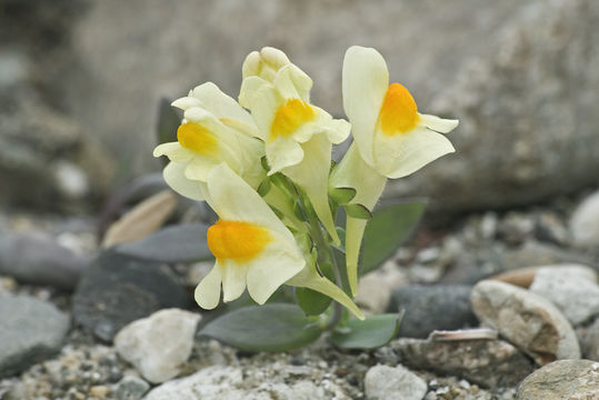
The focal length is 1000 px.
**Measure the pale yellow flower located at column 380, row 139 for me, longest side. A rough figure will do.**
3 cm

**need distance the pale yellow flower located at column 380, row 139 to the rounded rock located at column 526, row 321
1. 4 cm
2. 6 cm**
1

**The linaria japonica plant width? A rough figure will do.**
4 cm

**How far are the green stem located at column 328, row 258 and the linaria japonica plant located at column 298, row 197 from each other? A rough figure will do.**
1 cm

